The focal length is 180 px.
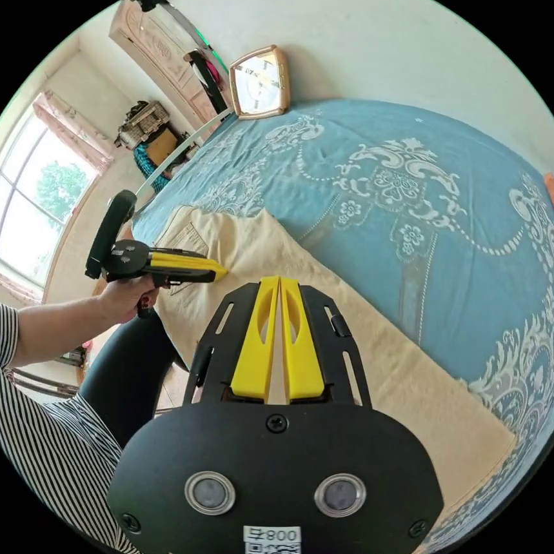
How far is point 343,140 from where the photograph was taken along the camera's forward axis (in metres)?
0.449

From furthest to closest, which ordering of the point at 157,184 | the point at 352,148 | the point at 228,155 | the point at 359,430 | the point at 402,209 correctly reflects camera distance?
the point at 157,184 → the point at 228,155 → the point at 352,148 → the point at 402,209 → the point at 359,430

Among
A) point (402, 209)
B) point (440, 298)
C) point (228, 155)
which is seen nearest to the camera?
point (440, 298)

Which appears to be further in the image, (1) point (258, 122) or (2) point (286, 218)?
(1) point (258, 122)

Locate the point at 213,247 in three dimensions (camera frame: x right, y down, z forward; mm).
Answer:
(-157, -72, 426)

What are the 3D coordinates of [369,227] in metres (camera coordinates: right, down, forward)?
(0.174, -0.094, 0.310)

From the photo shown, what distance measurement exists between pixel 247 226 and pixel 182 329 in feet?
0.906

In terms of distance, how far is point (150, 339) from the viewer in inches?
17.00

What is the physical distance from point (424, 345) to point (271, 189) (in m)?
0.492

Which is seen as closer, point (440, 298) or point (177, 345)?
point (440, 298)

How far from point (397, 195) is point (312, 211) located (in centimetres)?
19.1

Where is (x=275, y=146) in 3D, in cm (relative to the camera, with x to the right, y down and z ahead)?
(-0.6, -48.7, 58.0)

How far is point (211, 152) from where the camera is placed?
2.734 feet

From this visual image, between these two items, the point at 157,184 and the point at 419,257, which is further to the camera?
the point at 157,184

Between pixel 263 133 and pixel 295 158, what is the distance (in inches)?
14.37

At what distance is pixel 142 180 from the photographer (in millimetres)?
2385

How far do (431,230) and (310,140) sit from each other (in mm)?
484

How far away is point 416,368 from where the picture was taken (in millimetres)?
188

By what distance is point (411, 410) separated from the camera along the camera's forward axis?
168 millimetres

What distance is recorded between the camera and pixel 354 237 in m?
0.315

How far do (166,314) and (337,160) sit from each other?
58.9cm

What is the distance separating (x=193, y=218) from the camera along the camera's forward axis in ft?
1.703

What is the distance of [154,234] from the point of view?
0.679 m
